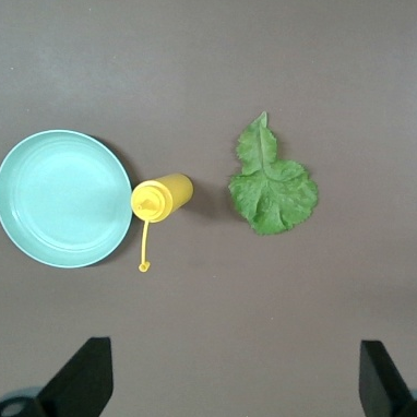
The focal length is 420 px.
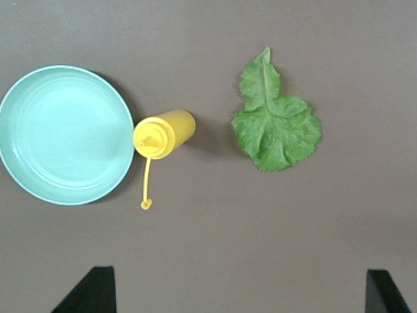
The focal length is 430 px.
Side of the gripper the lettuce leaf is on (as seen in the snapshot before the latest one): right
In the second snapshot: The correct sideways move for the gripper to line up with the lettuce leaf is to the right.
